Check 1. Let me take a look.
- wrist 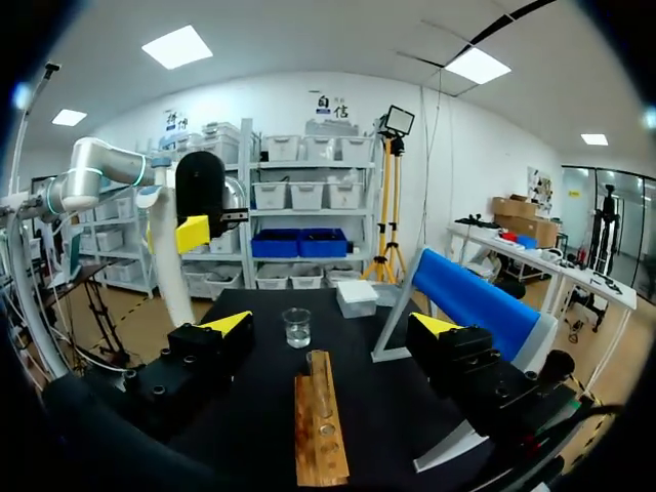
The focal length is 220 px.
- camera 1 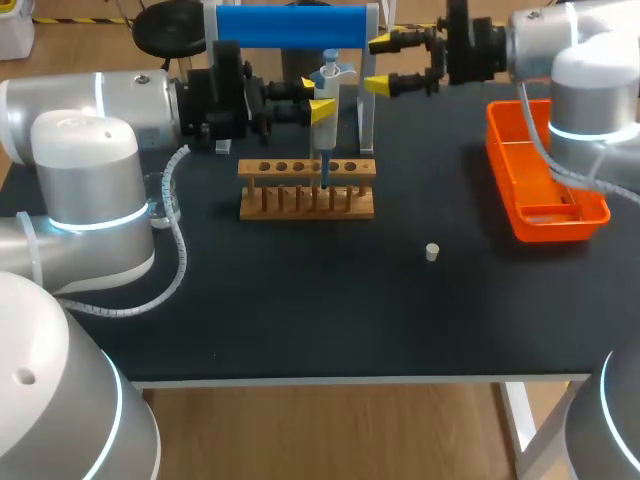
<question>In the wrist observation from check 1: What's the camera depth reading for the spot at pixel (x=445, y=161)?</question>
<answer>Along the camera's viewing axis, the spot at pixel (x=445, y=161) is 2.43 m out.</answer>
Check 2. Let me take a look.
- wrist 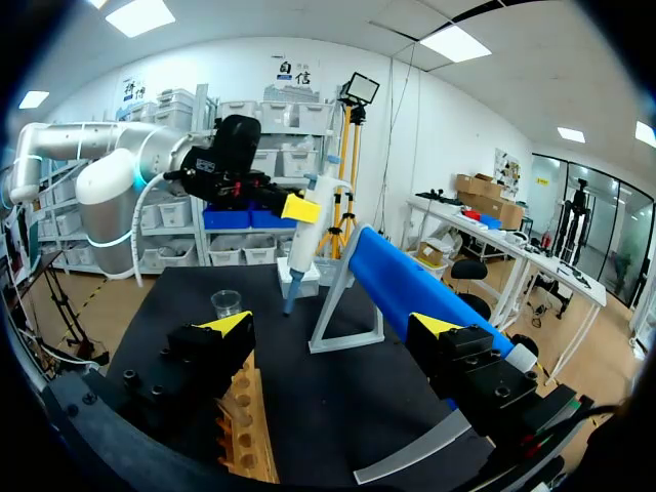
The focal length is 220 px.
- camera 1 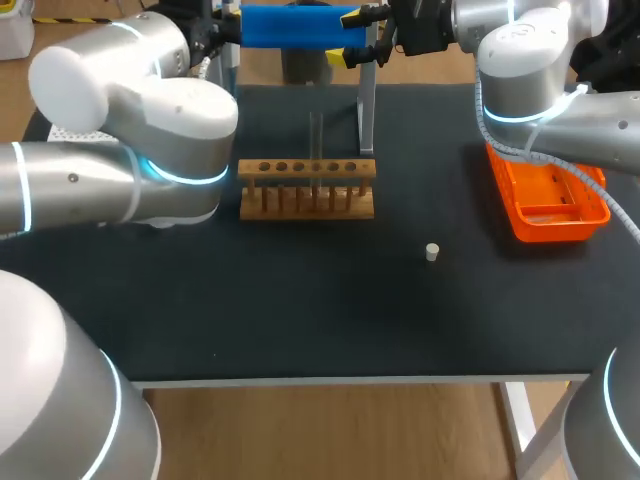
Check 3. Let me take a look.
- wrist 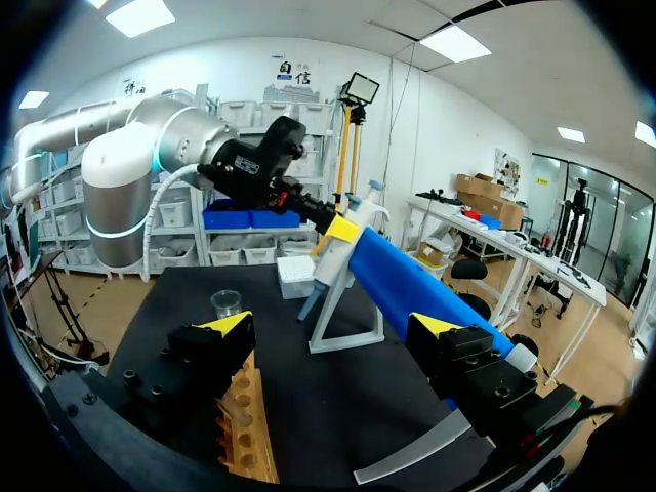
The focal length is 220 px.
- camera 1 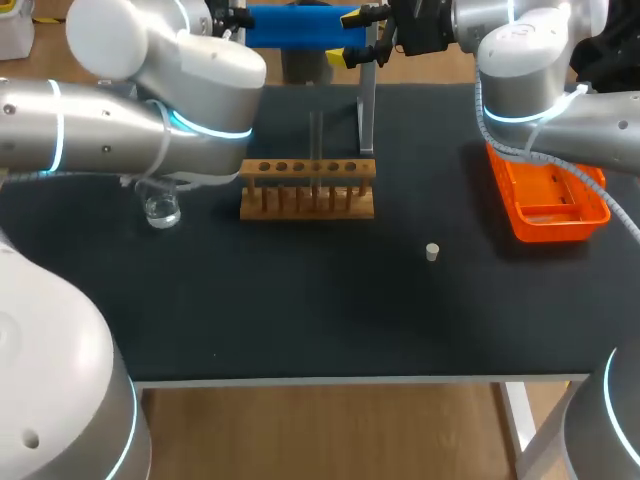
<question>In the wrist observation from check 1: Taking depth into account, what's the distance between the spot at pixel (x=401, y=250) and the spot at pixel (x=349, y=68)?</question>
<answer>The distance of the spot at pixel (x=401, y=250) from the spot at pixel (x=349, y=68) is about 2.33 m.</answer>
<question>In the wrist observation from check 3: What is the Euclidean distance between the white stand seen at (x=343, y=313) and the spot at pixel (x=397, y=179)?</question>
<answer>The spot at pixel (x=397, y=179) lies at a distance from the white stand seen at (x=343, y=313) of about 2.41 m.</answer>
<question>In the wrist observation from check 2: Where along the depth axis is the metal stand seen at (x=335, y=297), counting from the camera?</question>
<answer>The picture puts the metal stand seen at (x=335, y=297) at a depth of 0.36 m.</answer>
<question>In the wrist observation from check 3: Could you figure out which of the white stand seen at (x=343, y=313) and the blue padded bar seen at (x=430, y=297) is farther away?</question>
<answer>Between the blue padded bar seen at (x=430, y=297) and the white stand seen at (x=343, y=313), the one that lies farther from the camera is the white stand.</answer>
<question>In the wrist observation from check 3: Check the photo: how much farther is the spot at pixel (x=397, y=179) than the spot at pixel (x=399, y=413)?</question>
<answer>How much farther the spot at pixel (x=397, y=179) is than the spot at pixel (x=399, y=413) from the camera: 2.33 m.</answer>
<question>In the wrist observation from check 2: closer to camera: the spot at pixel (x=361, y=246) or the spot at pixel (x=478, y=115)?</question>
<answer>From the camera's viewpoint, the closer of the spot at pixel (x=361, y=246) and the spot at pixel (x=478, y=115) is the spot at pixel (x=361, y=246).</answer>
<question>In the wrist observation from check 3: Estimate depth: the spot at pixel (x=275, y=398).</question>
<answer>The range from the camera to the spot at pixel (x=275, y=398) is 0.29 m.</answer>
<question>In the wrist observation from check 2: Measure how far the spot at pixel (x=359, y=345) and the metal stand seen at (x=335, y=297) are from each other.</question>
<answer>As the crow flies, the spot at pixel (x=359, y=345) to the metal stand seen at (x=335, y=297) is 0.15 m.</answer>
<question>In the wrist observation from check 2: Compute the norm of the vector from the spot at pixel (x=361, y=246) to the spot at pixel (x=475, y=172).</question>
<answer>distance from the spot at pixel (x=361, y=246) to the spot at pixel (x=475, y=172) is roughly 3.69 m</answer>
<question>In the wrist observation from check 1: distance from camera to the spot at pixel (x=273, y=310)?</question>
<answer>Along the camera's viewing axis, the spot at pixel (x=273, y=310) is 0.64 m out.</answer>
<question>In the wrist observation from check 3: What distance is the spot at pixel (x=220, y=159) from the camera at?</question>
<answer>The estimated depth of the spot at pixel (x=220, y=159) from the camera is 0.21 m.</answer>
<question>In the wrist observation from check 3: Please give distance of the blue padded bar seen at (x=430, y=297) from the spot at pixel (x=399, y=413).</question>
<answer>Measured in 3D, the distance from the blue padded bar seen at (x=430, y=297) to the spot at pixel (x=399, y=413) is 0.26 m.</answer>
